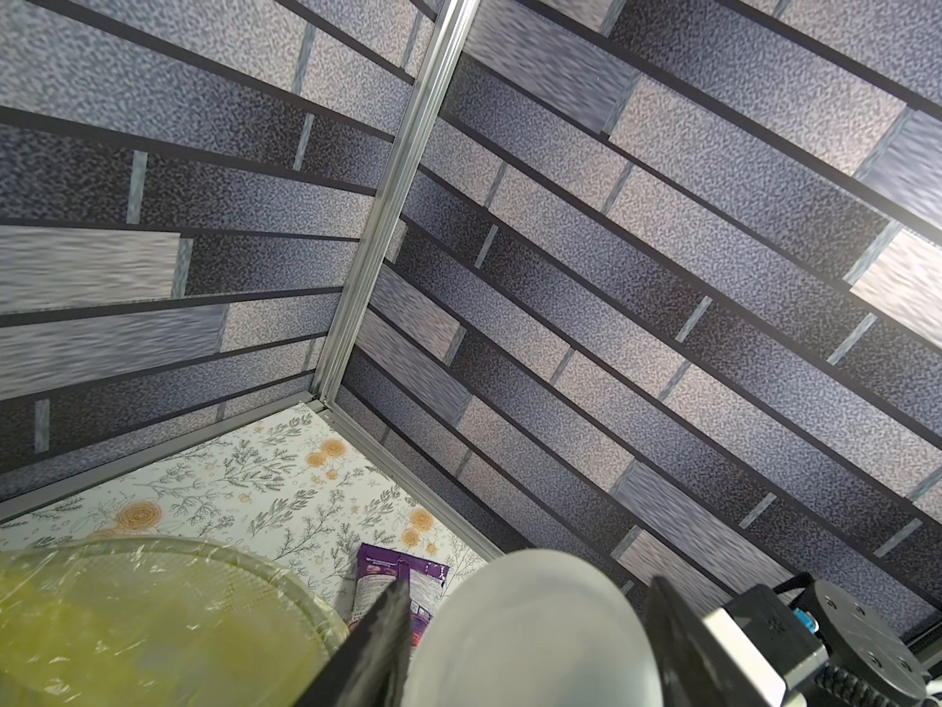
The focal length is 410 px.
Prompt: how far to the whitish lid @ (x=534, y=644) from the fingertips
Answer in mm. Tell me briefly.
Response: Distance from the fingertips to the whitish lid @ (x=534, y=644): 13 mm.

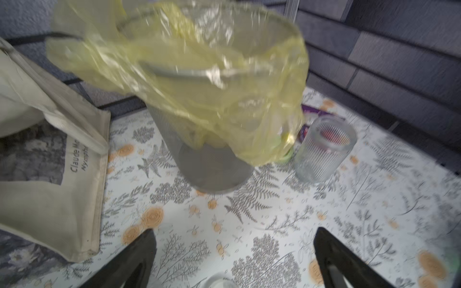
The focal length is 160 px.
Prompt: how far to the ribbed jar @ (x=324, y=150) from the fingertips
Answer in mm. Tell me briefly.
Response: Distance from the fingertips to the ribbed jar @ (x=324, y=150): 254 mm.

